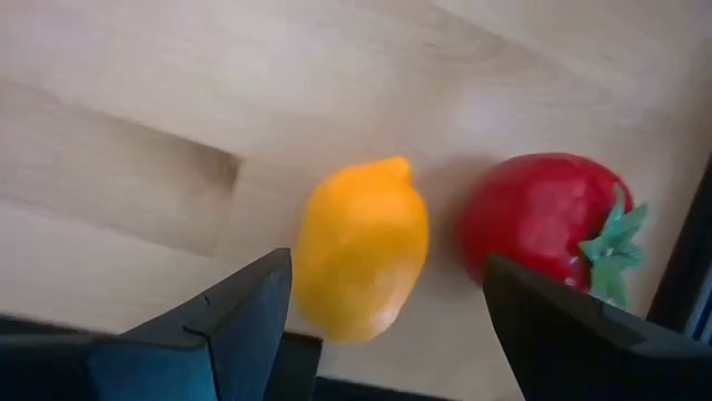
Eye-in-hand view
> Where in the image can you see the orange-yellow lemon?
<362, 262>
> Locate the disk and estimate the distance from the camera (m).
no disk in view
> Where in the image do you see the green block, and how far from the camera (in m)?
not in view
